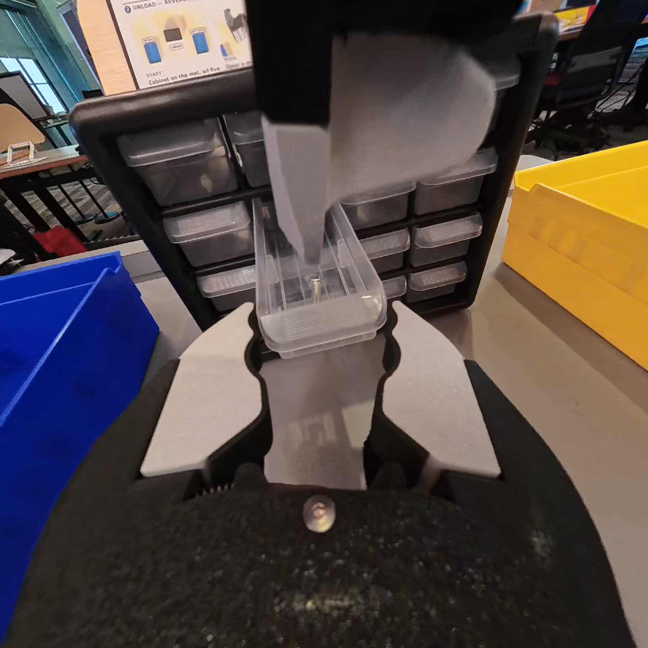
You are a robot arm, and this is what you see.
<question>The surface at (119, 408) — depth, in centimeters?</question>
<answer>roughly 24.1 cm</answer>
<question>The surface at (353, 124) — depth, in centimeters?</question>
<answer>roughly 6.9 cm</answer>
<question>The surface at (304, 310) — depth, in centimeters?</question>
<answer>roughly 11.5 cm</answer>
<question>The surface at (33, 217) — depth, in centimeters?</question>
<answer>roughly 213.9 cm</answer>
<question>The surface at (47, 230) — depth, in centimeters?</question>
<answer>roughly 220.4 cm</answer>
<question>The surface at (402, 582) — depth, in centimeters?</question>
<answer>roughly 4.1 cm</answer>
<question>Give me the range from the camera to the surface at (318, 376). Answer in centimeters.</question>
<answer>roughly 26.0 cm</answer>
